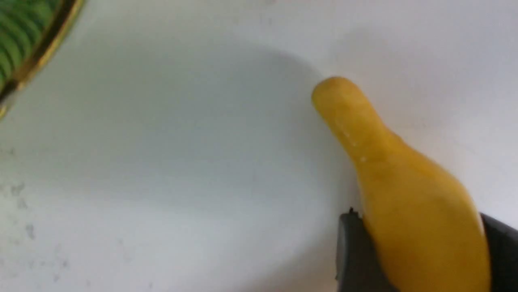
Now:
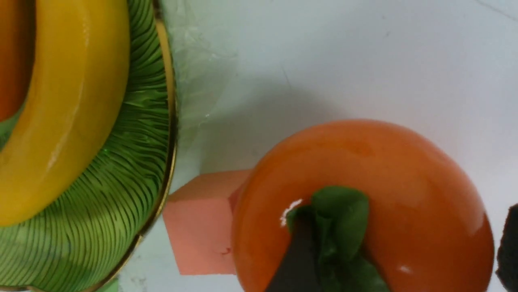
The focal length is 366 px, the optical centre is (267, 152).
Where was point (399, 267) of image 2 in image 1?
out of view
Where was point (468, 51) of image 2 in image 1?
out of view
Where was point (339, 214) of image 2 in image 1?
moved
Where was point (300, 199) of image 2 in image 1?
out of view
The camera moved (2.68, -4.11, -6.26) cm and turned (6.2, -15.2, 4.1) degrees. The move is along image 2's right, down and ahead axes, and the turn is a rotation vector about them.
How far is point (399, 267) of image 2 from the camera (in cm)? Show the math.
Same point in image 1: out of view, so can't triangulate
Estimated depth: about 10.0 cm
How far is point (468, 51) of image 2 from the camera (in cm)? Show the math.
Same point in image 1: out of view, so can't triangulate
Estimated depth: about 13.4 cm
